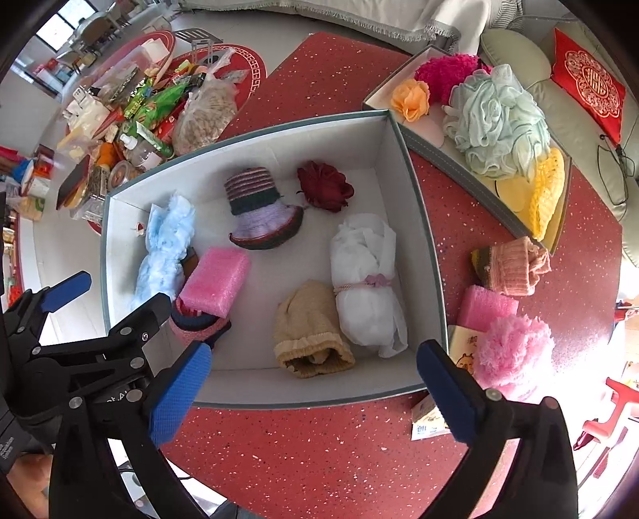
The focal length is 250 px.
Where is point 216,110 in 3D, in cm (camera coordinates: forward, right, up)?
(43.1, -21.5, 35.9)

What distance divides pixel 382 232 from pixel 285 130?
0.375ft

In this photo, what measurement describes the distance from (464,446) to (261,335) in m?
0.299

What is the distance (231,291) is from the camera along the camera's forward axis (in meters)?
0.213

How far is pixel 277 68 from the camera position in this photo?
0.289 metres

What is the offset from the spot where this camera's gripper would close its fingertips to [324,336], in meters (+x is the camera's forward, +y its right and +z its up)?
(0.067, 0.008, -0.016)

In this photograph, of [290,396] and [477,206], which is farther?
[477,206]

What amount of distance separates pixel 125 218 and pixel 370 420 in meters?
0.352

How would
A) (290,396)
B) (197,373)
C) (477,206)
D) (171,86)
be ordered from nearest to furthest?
(197,373) < (290,396) < (477,206) < (171,86)

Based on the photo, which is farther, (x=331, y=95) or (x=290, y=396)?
(x=331, y=95)

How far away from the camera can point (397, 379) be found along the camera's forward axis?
158 mm

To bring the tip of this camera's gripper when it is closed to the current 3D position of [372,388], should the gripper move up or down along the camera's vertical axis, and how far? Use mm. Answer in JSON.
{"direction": "down", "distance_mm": 44}

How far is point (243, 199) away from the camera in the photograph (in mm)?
210

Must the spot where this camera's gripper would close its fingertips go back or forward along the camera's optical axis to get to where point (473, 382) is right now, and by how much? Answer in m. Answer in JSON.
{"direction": "back", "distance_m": 0.062}

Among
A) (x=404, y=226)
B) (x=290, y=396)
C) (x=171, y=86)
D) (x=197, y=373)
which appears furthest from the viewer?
(x=171, y=86)

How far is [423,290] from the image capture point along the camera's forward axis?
0.171 meters

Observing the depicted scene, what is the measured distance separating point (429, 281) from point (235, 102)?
583mm

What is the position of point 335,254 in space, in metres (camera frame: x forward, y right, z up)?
(0.211, 0.019, 0.015)

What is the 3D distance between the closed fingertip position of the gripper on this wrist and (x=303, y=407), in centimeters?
5.5

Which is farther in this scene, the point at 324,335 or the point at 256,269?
the point at 256,269

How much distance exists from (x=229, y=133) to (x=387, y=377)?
0.337 meters

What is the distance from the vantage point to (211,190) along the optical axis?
247mm

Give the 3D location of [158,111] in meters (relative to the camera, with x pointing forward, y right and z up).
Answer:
(0.428, -0.391, 0.404)

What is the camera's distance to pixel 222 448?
24.5 cm

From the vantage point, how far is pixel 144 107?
0.402 m

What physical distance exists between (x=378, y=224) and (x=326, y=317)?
0.093m

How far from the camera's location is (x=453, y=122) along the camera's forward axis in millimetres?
208
